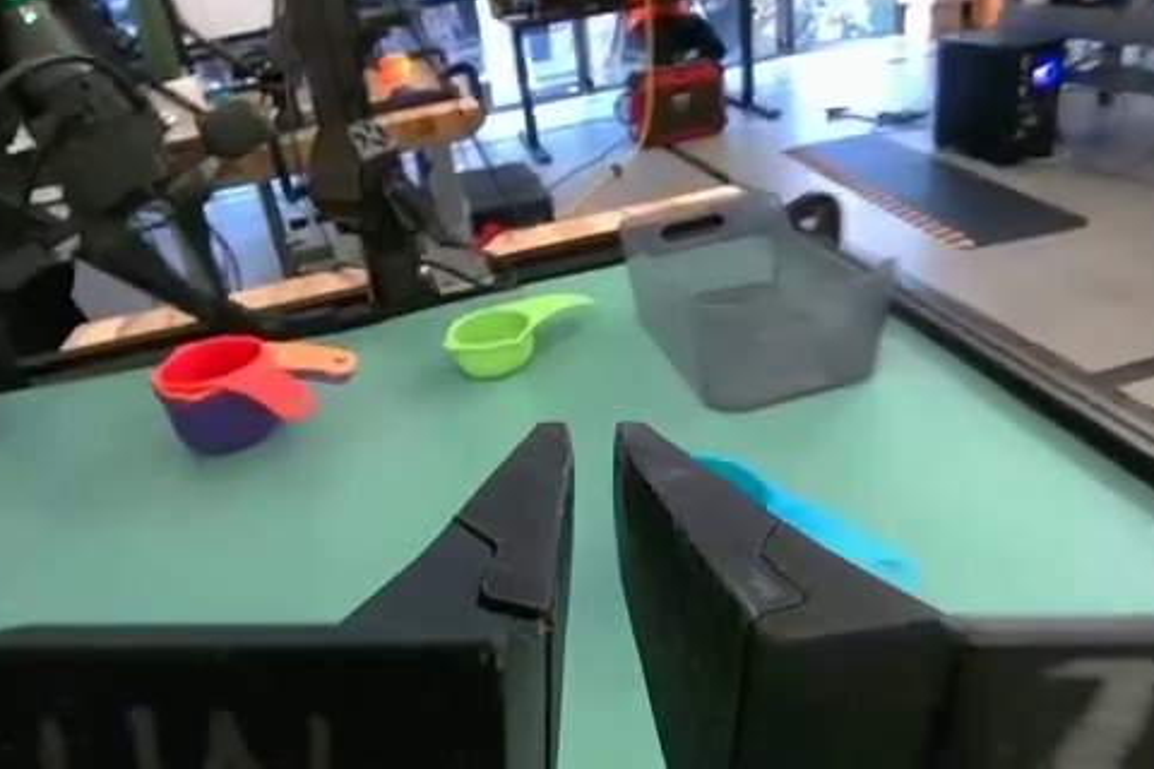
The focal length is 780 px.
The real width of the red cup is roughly 6.7 centimetres.
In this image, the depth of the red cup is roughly 46.7 centimetres.
